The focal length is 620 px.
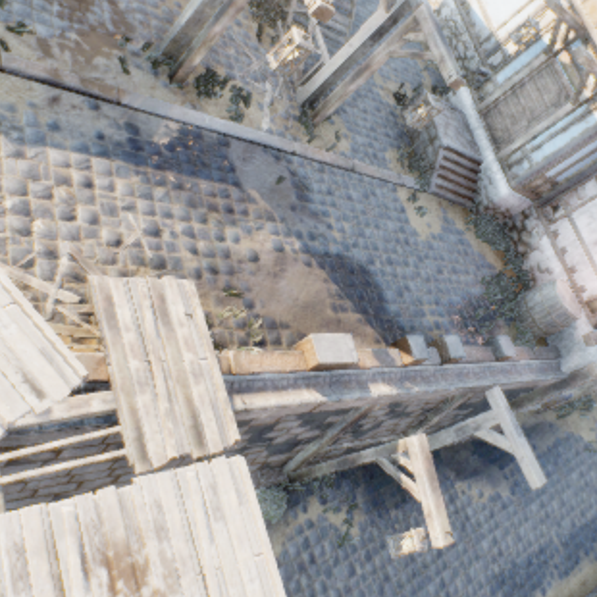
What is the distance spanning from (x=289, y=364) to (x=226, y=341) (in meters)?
0.87

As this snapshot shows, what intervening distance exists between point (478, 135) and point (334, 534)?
30.0ft

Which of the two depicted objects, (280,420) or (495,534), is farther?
(495,534)

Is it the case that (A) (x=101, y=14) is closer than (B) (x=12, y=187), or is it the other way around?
(B) (x=12, y=187)

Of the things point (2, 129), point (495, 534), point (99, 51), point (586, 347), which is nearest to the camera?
point (2, 129)

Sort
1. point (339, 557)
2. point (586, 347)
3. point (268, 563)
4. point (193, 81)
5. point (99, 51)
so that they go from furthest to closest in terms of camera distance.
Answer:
point (586, 347) > point (339, 557) > point (193, 81) > point (99, 51) > point (268, 563)

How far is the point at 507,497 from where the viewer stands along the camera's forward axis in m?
14.6

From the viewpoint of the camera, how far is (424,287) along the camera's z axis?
11.1m

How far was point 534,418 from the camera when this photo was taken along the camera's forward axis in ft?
53.3

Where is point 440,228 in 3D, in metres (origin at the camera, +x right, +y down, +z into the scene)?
(2.98, -1.49, 12.48)

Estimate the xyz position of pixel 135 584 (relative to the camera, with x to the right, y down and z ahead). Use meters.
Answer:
(-1.34, 2.40, 5.62)

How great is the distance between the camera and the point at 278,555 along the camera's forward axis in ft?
35.2

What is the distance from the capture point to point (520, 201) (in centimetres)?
1352

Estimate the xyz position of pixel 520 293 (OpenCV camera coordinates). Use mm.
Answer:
(4884, -129, 13028)

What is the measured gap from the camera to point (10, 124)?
7.19 meters

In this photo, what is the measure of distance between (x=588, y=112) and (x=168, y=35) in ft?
27.7

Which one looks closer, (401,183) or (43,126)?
(43,126)

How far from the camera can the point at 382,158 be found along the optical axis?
482 inches

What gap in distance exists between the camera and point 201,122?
360 inches

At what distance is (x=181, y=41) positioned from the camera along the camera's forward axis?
30.1 ft

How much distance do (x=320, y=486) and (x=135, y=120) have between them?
7359 mm

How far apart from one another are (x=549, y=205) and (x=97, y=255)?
409 inches

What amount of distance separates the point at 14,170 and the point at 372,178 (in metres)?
6.58
